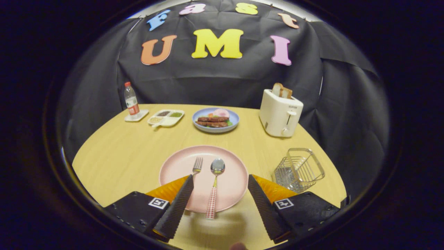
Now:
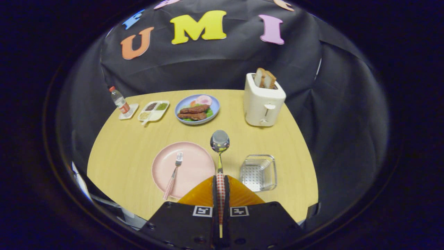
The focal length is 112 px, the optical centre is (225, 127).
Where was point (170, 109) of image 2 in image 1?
[186, 117]
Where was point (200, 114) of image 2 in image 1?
[221, 123]
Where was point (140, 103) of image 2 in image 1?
[150, 110]
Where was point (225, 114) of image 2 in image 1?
[244, 127]
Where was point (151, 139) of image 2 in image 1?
[160, 143]
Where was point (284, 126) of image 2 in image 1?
[301, 137]
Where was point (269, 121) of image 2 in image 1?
[290, 131]
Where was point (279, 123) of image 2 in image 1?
[296, 136]
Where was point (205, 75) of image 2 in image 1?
[220, 93]
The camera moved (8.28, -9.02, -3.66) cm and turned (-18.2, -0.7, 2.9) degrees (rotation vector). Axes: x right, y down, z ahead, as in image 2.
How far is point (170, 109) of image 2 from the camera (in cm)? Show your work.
Same point in image 1: (186, 117)
Lens distortion: too large to triangulate
Estimated depth ≈ 50.4 cm
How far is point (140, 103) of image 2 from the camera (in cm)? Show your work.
Same point in image 1: (150, 110)
Lens distortion: too large to triangulate
Estimated depth ≈ 54.2 cm
